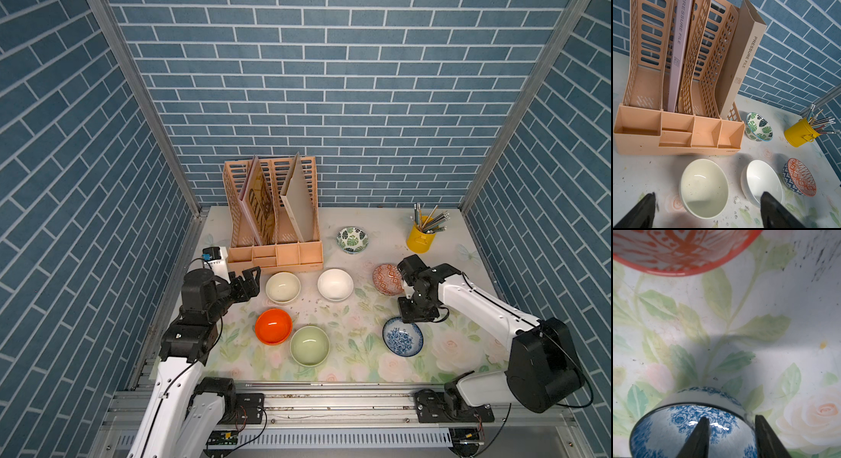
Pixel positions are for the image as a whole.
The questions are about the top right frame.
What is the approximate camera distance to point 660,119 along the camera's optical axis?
272 mm

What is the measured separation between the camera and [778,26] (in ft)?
1.67

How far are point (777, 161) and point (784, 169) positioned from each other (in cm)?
6.4

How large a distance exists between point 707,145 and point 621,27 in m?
0.47

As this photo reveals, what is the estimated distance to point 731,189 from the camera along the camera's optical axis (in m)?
0.35

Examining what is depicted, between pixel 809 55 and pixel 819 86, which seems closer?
pixel 809 55

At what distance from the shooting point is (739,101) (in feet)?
2.07

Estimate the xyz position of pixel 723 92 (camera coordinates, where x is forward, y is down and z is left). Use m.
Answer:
(0.362, -0.056, 0.013)

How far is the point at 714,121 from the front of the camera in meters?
0.35

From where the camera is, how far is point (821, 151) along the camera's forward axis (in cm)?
77.2

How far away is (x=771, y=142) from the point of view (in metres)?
0.58

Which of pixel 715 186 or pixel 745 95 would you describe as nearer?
pixel 715 186

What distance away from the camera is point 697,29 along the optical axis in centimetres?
37.1

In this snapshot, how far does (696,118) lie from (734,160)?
0.627 ft

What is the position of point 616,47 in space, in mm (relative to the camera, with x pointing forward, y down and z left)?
(428, -231, 413)

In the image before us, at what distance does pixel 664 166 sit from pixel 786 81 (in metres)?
0.68

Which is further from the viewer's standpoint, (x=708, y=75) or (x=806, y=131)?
(x=806, y=131)
